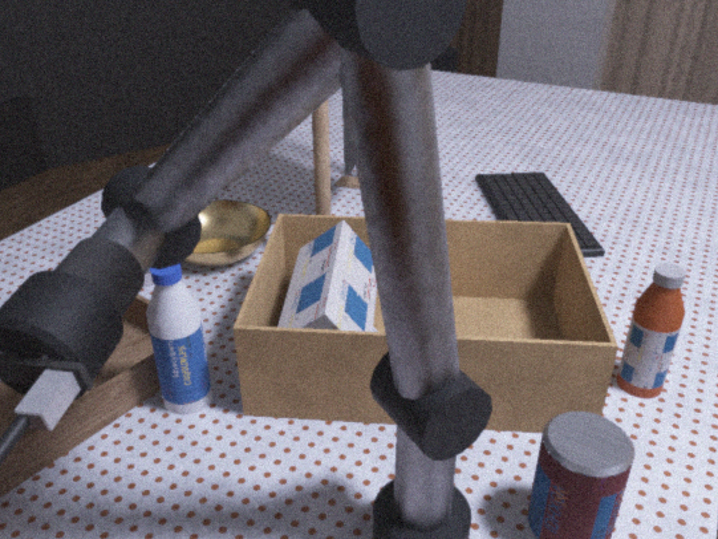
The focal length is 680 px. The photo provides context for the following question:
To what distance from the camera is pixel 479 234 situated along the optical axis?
0.900 metres

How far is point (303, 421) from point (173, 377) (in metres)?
0.148

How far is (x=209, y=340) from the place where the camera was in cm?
87.3

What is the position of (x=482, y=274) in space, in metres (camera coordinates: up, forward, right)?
(-0.006, 0.931, 0.167)

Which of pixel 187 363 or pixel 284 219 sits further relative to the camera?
pixel 284 219

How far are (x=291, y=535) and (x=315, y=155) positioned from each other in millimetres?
504

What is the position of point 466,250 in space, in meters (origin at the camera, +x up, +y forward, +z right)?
(0.026, 0.914, 0.143)

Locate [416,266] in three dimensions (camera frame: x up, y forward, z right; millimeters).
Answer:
(2, 432, 36)

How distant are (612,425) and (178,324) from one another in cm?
42.2

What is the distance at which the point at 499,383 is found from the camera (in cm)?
70.1

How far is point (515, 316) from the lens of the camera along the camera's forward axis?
0.912 meters

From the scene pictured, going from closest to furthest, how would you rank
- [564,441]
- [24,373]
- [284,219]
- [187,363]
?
1. [24,373]
2. [564,441]
3. [187,363]
4. [284,219]

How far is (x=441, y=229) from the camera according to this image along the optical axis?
0.430m

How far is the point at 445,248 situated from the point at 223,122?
0.535 ft

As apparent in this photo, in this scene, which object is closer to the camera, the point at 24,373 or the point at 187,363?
the point at 24,373

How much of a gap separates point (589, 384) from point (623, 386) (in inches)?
4.74

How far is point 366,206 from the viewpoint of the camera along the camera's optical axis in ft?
1.379

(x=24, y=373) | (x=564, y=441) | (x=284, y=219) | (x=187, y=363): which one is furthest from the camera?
(x=284, y=219)

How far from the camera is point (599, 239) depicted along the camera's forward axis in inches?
43.24

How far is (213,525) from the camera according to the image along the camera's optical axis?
0.631 meters

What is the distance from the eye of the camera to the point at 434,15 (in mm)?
340

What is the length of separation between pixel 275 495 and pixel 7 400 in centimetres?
34.7

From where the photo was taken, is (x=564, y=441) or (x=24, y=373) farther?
(x=564, y=441)
